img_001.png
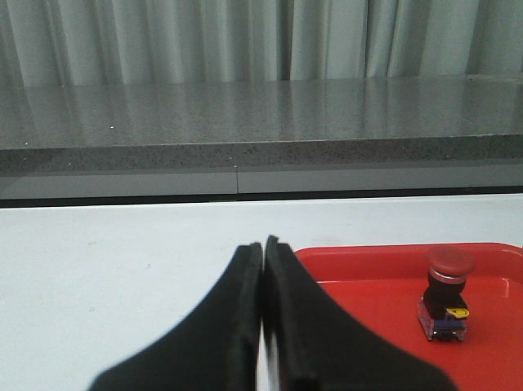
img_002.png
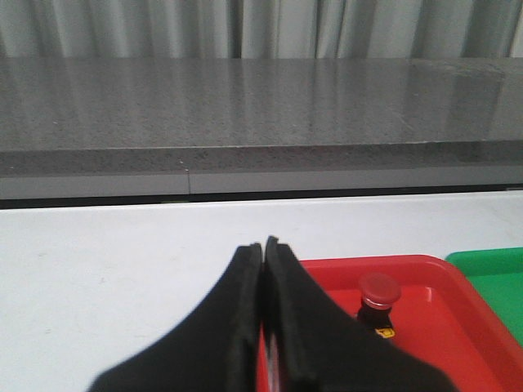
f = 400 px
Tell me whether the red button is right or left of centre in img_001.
Right.
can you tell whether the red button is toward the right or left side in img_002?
Right.
